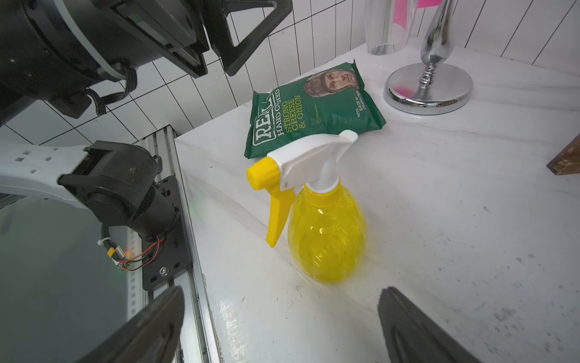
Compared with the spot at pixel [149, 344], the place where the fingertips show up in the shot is higher.
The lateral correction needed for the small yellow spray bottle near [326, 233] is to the right.
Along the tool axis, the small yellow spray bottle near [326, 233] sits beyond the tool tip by 3 inches.
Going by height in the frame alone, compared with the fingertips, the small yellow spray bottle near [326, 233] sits higher.
